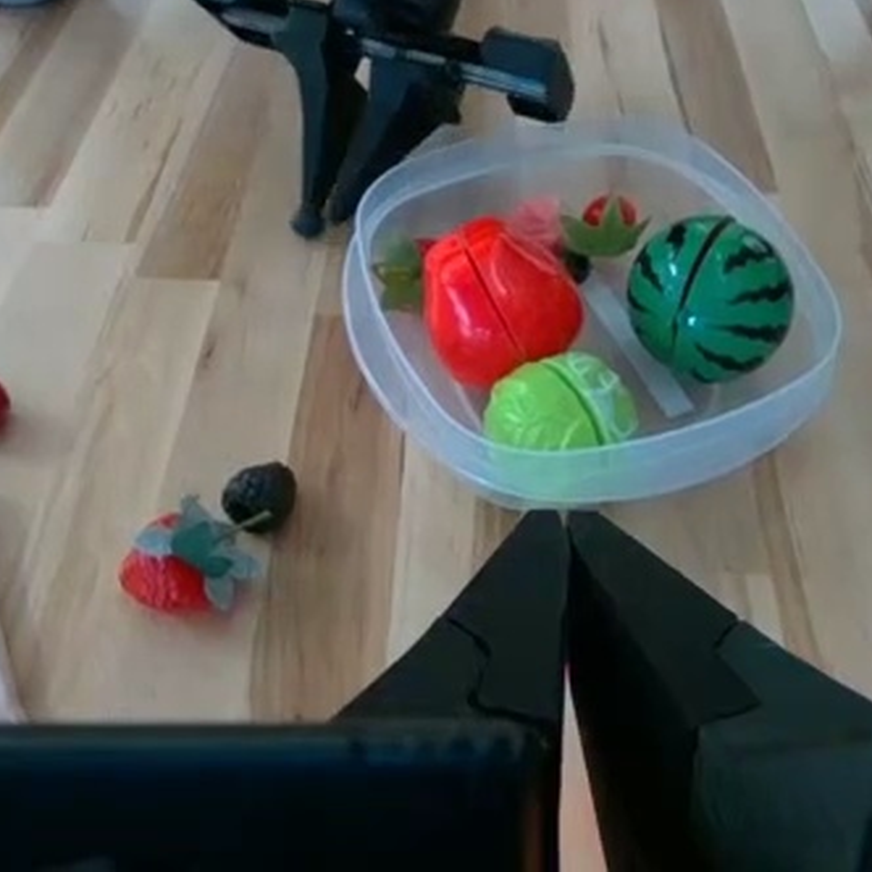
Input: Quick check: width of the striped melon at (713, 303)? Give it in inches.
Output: Maybe 2.3 inches.
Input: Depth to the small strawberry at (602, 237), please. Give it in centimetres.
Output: Estimated at 35.3 centimetres.
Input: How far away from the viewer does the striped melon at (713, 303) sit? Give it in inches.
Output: The depth is 11.7 inches.
